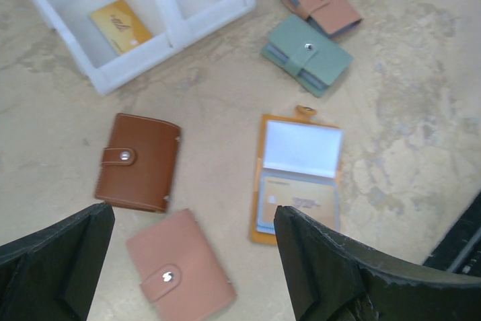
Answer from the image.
the card holder near (297,174) → the green wallet near (299,50) length:
164 millimetres.
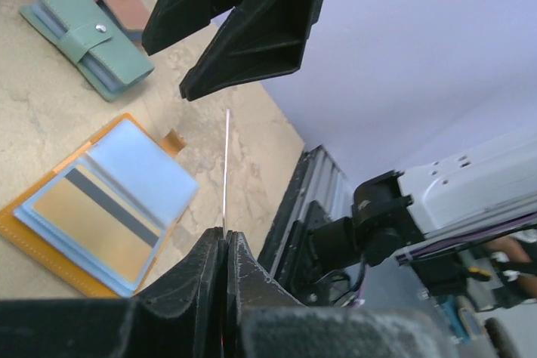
the gold card near (81,205) → the card holder near (72,22) length:
169 millimetres.
